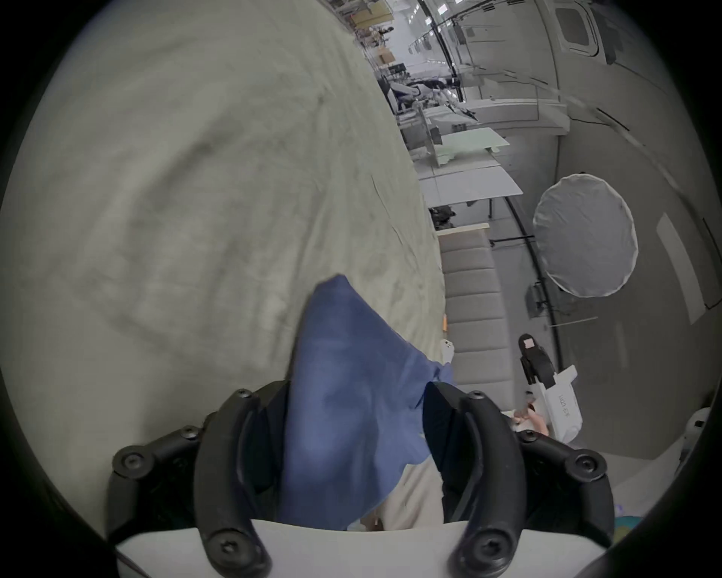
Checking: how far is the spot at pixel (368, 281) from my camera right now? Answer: 199 mm
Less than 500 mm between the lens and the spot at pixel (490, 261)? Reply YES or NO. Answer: NO
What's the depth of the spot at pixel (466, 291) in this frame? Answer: 1118 mm
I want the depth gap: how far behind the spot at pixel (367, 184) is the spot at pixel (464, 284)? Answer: 912 mm
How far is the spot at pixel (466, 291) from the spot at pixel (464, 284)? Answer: 45 mm
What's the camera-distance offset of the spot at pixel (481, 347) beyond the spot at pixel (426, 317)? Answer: 450 mm
